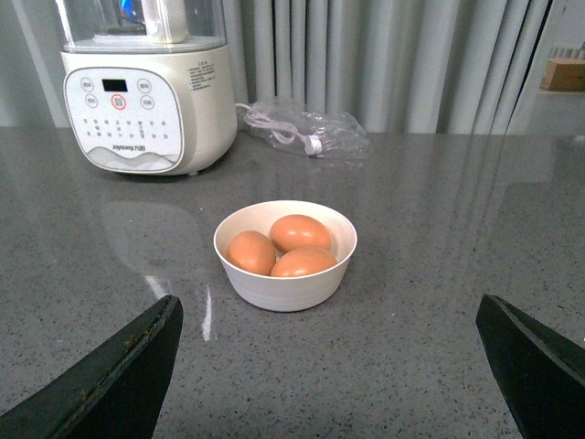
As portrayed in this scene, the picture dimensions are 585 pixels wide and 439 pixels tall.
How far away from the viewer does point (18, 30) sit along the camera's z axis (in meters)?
0.67

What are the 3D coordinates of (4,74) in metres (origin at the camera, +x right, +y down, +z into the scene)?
(-0.575, -0.297, 0.718)

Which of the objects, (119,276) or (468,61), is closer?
(119,276)

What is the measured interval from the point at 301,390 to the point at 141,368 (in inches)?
6.93

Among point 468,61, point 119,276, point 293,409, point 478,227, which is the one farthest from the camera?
point 468,61

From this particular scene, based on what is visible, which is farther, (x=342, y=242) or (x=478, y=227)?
(x=478, y=227)

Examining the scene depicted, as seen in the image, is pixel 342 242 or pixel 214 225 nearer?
pixel 342 242

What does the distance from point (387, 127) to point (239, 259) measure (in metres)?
0.54

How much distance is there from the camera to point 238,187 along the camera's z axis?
19.46 inches

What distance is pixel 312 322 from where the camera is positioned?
0.28 m

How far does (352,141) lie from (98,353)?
0.56 meters

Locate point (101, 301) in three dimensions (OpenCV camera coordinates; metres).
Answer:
(-0.160, 0.065, 0.302)

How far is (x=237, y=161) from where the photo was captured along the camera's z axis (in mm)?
577

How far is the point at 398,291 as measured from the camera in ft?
1.03

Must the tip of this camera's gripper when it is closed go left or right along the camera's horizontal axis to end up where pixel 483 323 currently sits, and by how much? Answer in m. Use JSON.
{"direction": "right", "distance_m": 0.044}

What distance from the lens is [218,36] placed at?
0.61m

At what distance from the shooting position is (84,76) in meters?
0.43

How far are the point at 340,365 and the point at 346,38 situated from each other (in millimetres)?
574

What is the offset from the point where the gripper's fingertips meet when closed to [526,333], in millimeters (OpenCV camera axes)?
(45, 2, -19)

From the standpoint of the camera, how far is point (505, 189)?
493mm

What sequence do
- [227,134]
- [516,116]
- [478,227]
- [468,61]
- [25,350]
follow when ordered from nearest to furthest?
1. [25,350]
2. [478,227]
3. [227,134]
4. [468,61]
5. [516,116]

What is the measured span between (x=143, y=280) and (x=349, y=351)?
19.1 cm

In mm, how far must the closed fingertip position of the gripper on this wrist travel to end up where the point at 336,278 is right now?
187

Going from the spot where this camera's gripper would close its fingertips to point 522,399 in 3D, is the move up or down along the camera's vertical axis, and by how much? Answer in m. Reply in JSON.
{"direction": "down", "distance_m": 0.018}

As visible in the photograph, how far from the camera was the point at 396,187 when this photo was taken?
1.633 ft

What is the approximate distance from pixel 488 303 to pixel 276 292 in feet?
0.60

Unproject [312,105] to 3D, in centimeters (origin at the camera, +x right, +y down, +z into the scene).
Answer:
(3.6, -22.8, 69.9)
